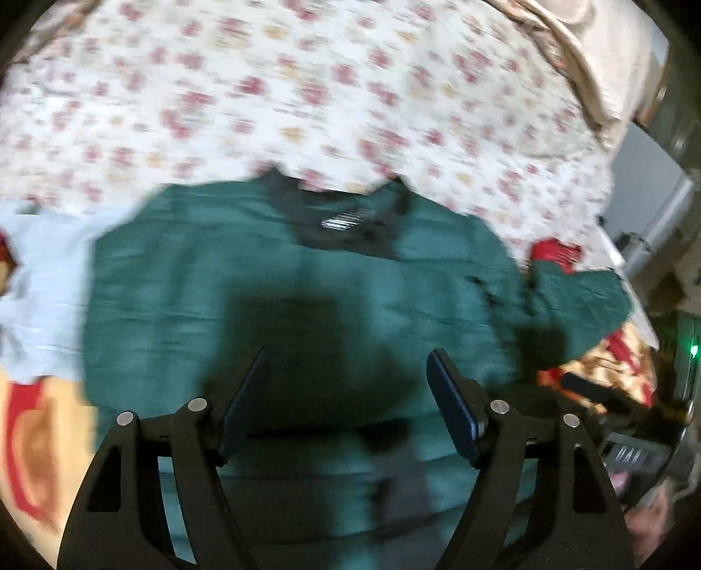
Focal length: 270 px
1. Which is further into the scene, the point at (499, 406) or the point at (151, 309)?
the point at (151, 309)
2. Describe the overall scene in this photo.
A dark green padded garment with a dark collar is spread out in front of a two-fingered black gripper. Behind it is white fabric with a red and yellow floral print, and other cloth in pale blue, red and yellow lies around the sides. The image is somewhat blurry.
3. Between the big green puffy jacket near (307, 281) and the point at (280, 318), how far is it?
0.043 meters
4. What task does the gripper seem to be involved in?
Probably folding or arranging clothing
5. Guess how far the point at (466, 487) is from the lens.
0.159 meters
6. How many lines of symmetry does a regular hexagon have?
A regular hexagon has six lines of symmetry.
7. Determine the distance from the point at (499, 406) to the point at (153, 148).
0.383 meters
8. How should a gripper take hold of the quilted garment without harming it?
Pinch a fold of the fabric gently and lift slowly so the cloth doesn't snag or tear.
